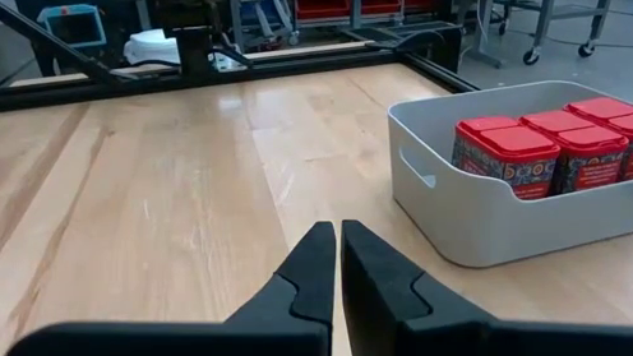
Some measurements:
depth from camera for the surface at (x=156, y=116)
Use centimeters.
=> 58.0 cm.
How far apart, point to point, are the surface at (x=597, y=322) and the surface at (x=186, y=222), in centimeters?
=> 30.4 cm.
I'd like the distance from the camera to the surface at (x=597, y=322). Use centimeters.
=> 26.0 cm.
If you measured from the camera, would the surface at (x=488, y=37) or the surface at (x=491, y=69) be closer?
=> The surface at (x=491, y=69).
